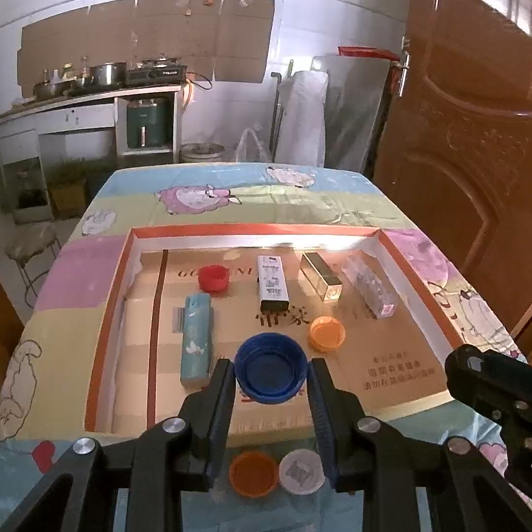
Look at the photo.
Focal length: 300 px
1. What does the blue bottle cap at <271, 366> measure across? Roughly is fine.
3cm
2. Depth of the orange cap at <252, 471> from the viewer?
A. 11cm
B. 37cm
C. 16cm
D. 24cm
C. 16cm
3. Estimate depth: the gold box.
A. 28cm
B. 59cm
A. 28cm
